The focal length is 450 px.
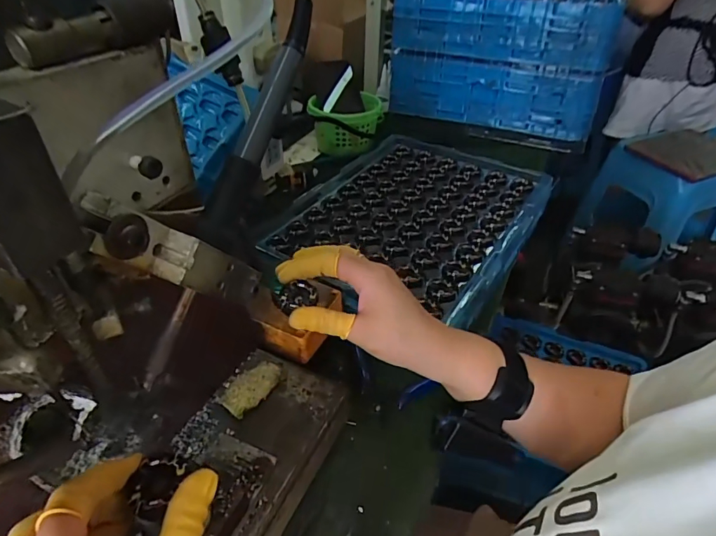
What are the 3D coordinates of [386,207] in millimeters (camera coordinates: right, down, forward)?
(38, -82, 608)

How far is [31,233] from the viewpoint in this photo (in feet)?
0.39

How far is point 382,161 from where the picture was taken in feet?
2.35

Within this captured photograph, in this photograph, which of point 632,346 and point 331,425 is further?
point 632,346

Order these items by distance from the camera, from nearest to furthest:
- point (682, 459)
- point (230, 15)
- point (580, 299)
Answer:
point (682, 459) → point (230, 15) → point (580, 299)

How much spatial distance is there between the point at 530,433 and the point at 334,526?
17.7 centimetres

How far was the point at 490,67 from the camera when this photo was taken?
784 millimetres

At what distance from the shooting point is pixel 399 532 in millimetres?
333

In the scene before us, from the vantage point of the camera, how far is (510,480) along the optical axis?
0.61 m

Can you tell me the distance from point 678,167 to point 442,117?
94.4 cm

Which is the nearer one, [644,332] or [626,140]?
[644,332]

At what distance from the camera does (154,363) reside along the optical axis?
201mm

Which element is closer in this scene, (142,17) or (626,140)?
(142,17)

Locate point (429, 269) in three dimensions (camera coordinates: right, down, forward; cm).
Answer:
(8.0, 0.2, 50.9)

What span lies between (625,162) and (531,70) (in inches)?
33.48

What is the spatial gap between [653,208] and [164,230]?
1.52 meters

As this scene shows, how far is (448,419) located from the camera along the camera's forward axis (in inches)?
14.31

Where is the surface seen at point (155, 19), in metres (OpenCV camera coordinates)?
(-0.076, -0.094, 0.171)

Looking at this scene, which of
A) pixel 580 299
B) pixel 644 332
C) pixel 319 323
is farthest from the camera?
pixel 644 332

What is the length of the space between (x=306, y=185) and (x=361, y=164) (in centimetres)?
9.0

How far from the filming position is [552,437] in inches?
14.85

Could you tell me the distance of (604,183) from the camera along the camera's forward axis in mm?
1427

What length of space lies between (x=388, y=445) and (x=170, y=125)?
30.1cm
